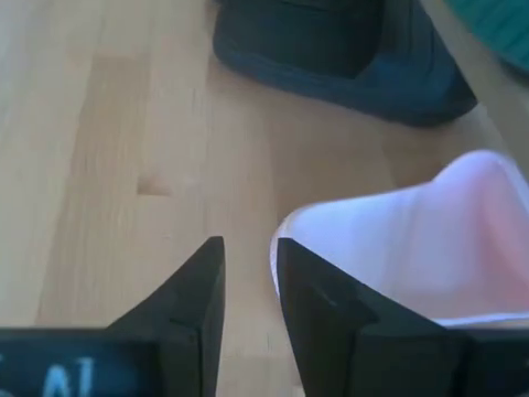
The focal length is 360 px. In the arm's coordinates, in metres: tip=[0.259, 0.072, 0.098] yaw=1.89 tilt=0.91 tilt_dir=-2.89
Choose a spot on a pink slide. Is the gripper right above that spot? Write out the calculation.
Pink slide: pixel (449, 242)
Where the gripper would land: (223, 332)
Offset right in the picture ≈ 0.142 m
Offset up in the picture ≈ 0.054 m
Picture right, in the arm's axes = (cos(yaw), sin(yaw)) = (cos(1.89), sin(1.89)) = (-0.314, 0.949)
Picture up, in the arm's axes = (-sin(yaw), cos(yaw)) = (-0.949, -0.314)
Move = offset right × picture right + offset up × picture up = 0.142 × (-0.314, 0.949) + 0.054 × (-0.949, -0.314) = (-0.096, 0.118) m
New position = tip + move = (0.259, 0.072) + (-0.096, 0.118) = (0.163, 0.190) m
Distance to move = √((-0.096)² + 0.118²) = 0.152 m
Lined up (within 0.02 m)? 0.152 ≥ 0.02, so no
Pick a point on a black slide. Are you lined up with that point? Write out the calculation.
Black slide: pixel (353, 53)
Where the gripper would land: (223, 332)
Offset right in the picture ≈ 0.104 m
Offset up in the picture ≈ 0.216 m
Picture right, in the arm's axes = (cos(yaw), sin(yaw)) = (cos(1.89), sin(1.89)) = (-0.314, 0.949)
Picture up, in the arm's axes = (-sin(yaw), cos(yaw)) = (-0.949, -0.314)
Move = offset right × picture right + offset up × picture up = 0.104 × (-0.314, 0.949) + 0.216 × (-0.949, -0.314) = (-0.238, 0.031) m
New position = tip + move = (0.259, 0.072) + (-0.238, 0.031) = (0.021, 0.103) m
Distance to move = √((-0.238)² + 0.031²) = 0.240 m
Lined up (within 0.02 m)? 0.240 ≥ 0.02, so no
